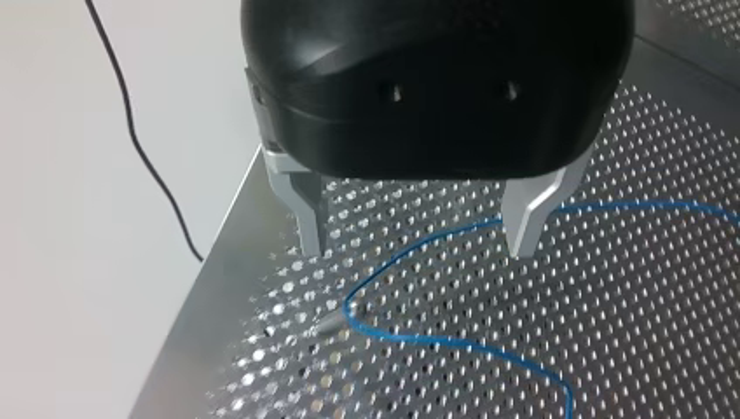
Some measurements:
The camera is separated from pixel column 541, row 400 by 48.6 cm.
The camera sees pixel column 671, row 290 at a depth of 54.6 cm.
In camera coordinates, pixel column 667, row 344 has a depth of 52.9 cm.
